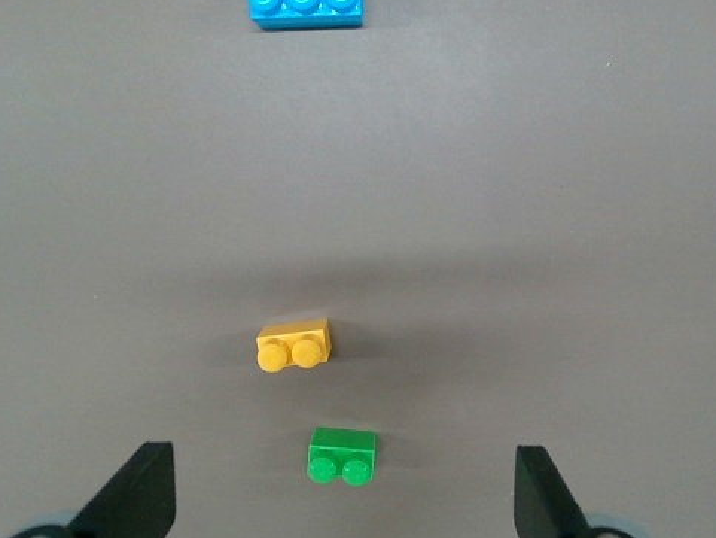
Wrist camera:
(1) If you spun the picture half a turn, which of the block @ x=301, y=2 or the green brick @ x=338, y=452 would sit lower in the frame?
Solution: The block
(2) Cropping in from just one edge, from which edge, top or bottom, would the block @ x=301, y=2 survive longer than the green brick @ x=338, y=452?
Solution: Bottom
